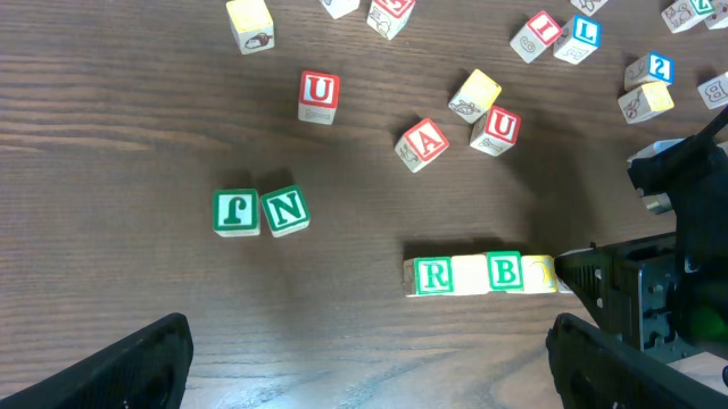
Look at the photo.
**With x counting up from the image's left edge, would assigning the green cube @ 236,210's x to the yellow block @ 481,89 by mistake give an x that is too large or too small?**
Too small.

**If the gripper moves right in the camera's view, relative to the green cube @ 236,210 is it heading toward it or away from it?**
Away from it.

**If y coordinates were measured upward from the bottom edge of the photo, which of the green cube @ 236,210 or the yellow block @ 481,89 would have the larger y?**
The yellow block.

